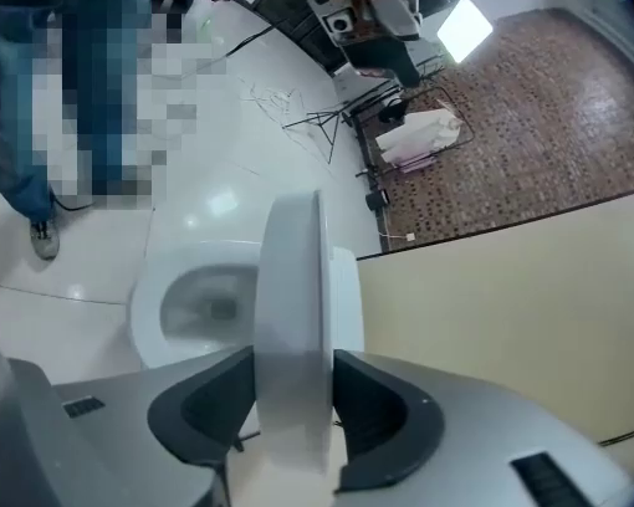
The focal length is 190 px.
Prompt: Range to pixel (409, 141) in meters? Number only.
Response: 1.92

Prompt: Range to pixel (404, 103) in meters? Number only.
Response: 2.09

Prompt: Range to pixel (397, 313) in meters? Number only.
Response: 0.73

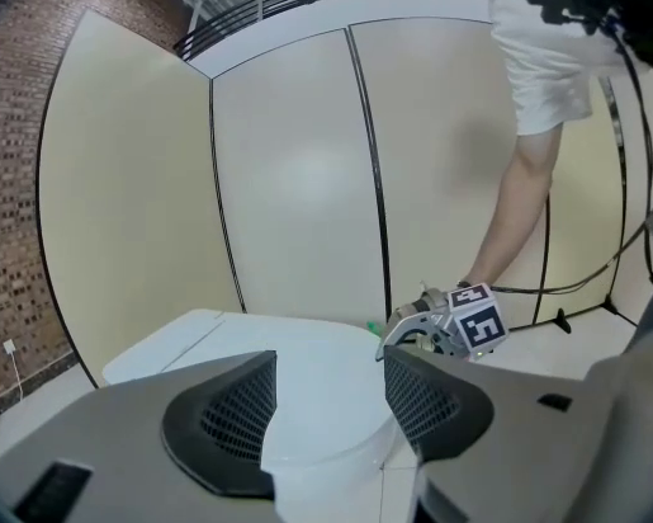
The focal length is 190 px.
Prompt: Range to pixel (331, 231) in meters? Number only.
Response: 0.90

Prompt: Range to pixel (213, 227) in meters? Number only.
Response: 0.96

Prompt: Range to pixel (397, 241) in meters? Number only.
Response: 0.84

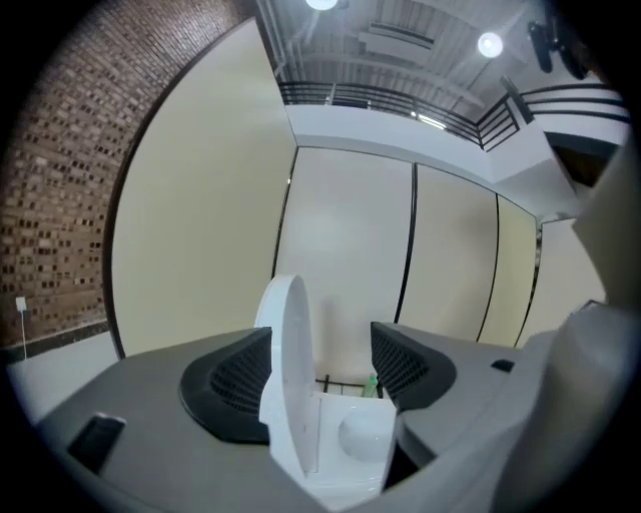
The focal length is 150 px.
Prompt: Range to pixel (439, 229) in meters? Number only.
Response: 0.90

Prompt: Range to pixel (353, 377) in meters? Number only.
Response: 0.94

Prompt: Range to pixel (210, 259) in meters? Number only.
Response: 0.40

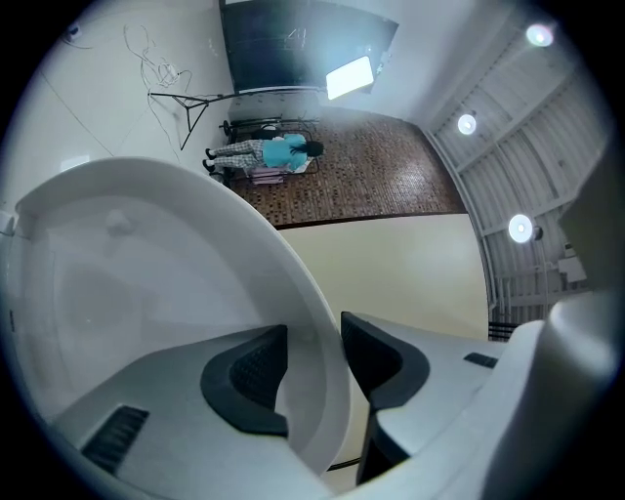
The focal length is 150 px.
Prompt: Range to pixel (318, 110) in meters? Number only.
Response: 2.16

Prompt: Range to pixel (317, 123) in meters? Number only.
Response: 2.37

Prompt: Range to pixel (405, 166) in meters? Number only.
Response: 2.58

